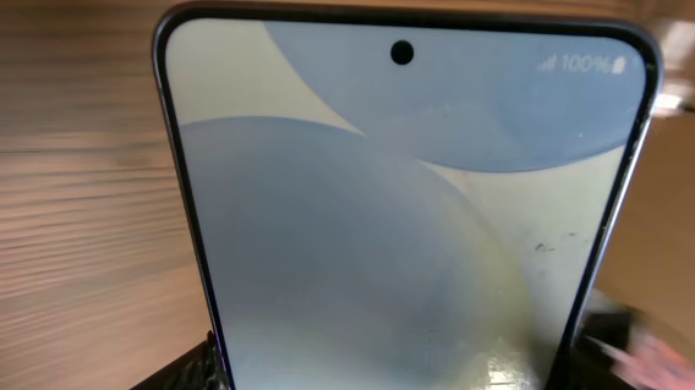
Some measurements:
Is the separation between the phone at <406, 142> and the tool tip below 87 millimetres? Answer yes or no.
yes
